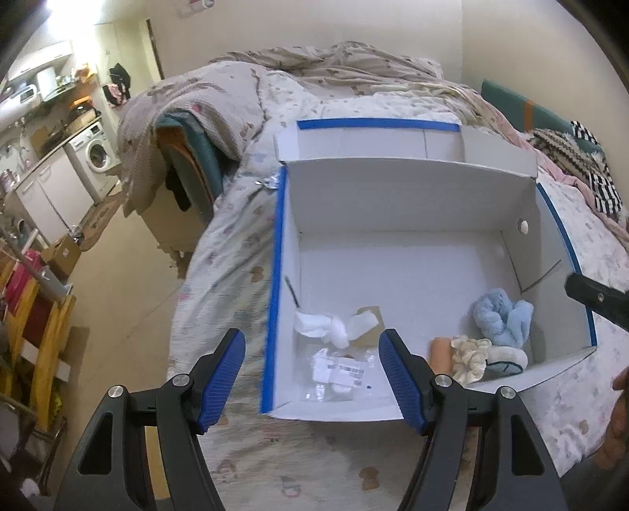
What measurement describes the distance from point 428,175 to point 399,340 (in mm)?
209

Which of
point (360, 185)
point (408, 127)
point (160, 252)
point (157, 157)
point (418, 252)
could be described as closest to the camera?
point (360, 185)

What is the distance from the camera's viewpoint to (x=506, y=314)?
22.0 cm

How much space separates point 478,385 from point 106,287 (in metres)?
1.589

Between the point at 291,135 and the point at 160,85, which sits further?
the point at 160,85

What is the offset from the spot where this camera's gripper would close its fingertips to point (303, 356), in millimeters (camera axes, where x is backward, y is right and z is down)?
(-125, -9, 63)

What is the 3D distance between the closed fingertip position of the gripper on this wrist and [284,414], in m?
0.061

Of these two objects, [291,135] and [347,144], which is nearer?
[291,135]

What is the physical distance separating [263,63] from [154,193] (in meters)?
1.100

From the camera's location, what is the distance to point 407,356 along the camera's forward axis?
0.290 ft

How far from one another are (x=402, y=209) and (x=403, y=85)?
1.006 m

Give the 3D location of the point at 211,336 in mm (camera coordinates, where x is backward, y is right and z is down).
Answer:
(-284, -129, 88)

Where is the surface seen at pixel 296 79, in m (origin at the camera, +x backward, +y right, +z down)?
(-1.009, -0.082, -1.007)

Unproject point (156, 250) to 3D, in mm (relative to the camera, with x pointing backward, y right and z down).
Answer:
(-1135, -856, -97)

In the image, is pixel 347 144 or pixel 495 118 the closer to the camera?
pixel 347 144

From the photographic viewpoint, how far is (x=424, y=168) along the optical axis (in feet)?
0.736

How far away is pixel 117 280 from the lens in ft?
3.413

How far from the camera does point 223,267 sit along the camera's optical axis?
0.343 metres

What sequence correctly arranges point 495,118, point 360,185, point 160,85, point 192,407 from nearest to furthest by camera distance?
point 192,407
point 360,185
point 160,85
point 495,118

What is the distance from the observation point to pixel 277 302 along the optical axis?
17.2 centimetres

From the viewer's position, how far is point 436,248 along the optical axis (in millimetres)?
304

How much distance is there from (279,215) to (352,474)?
0.863ft

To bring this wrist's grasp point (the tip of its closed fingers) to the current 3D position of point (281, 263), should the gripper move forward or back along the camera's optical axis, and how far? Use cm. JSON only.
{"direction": "forward", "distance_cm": 5.8}

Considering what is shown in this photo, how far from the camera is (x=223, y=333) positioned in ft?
0.945

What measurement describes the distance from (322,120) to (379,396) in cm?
45.9

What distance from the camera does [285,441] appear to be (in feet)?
0.668

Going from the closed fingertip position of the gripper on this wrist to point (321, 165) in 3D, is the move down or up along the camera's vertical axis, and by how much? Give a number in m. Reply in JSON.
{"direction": "up", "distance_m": 0.138}
